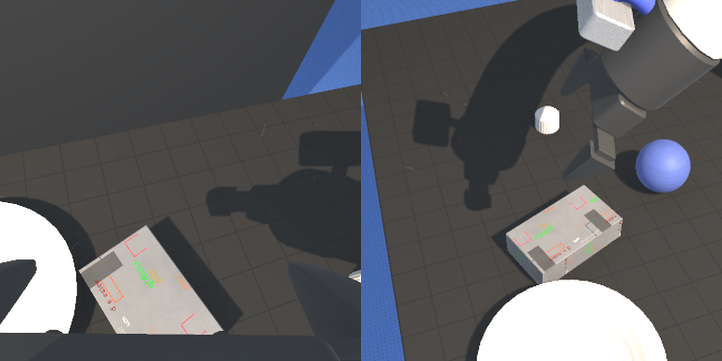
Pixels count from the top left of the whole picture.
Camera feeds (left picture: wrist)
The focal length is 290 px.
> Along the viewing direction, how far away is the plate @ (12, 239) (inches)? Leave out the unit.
10.9
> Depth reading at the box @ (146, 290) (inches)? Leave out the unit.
9.4
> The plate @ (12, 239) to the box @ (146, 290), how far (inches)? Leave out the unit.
5.4
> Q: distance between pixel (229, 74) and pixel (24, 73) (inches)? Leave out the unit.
19.3
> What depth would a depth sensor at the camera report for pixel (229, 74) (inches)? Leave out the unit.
30.7
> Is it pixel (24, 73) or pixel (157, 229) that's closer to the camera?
pixel (157, 229)
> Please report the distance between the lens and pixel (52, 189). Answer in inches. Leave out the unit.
12.3
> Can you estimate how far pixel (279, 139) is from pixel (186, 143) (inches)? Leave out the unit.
4.7
